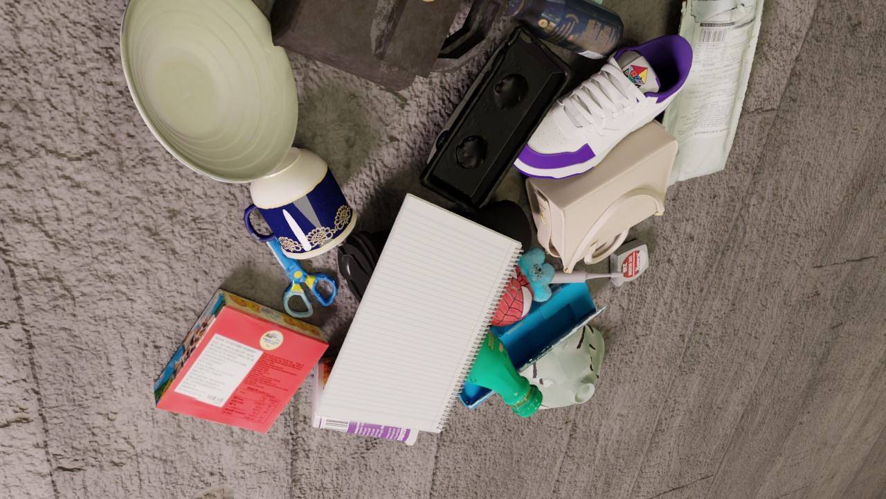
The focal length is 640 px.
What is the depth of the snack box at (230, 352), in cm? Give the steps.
Edge pixels: (156, 407), (326, 341)
Physical size ~ 21.1 cm
Size in the image = sqrt((326 - 156)**2 + (407 - 341)**2) = 182 px
Distance = focal length * physical size / size in the image = 640 * 21.1 / 182 = 74.2 cm
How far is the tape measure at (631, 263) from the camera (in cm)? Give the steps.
Edge pixels: (645, 244), (614, 286)
Physical size ~ 7.9 cm
Size in the image = sqrt((645 - 614)**2 + (286 - 244)**2) = 52 px
Distance = focal length * physical size / size in the image = 640 * 7.9 / 52 = 97.2 cm
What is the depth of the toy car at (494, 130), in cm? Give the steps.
Edge pixels: (545, 44), (443, 197)
Physical size ~ 20.2 cm
Size in the image = sqrt((545 - 443)**2 + (197 - 44)**2) = 184 px
Distance = focal length * physical size / size in the image = 640 * 20.2 / 184 = 70.3 cm
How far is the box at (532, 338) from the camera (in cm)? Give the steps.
Edge pixels: (459, 396), (591, 295)
Physical size ~ 23.6 cm
Size in the image = sqrt((591 - 459)**2 + (396 - 295)**2) = 166 px
Distance = focal length * physical size / size in the image = 640 * 23.6 / 166 = 91.0 cm
